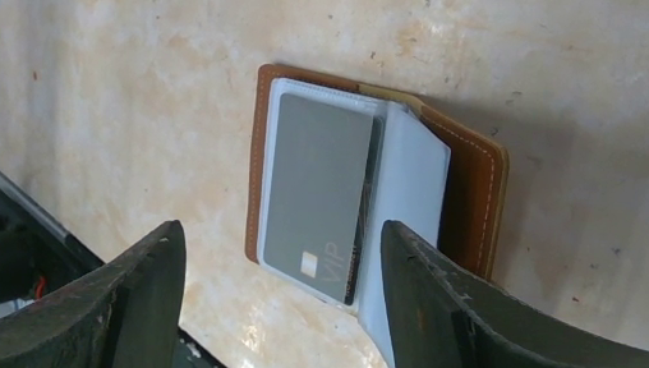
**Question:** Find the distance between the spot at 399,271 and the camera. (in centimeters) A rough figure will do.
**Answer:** 13 centimeters

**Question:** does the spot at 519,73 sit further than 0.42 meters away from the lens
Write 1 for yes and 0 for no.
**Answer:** 0

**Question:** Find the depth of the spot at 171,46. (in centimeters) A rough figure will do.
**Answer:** 32 centimeters

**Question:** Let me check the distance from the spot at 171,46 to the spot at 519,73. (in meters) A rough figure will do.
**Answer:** 0.21 meters

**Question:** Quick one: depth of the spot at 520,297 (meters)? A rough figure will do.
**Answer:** 0.21 meters

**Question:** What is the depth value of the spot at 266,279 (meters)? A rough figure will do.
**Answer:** 0.30 meters

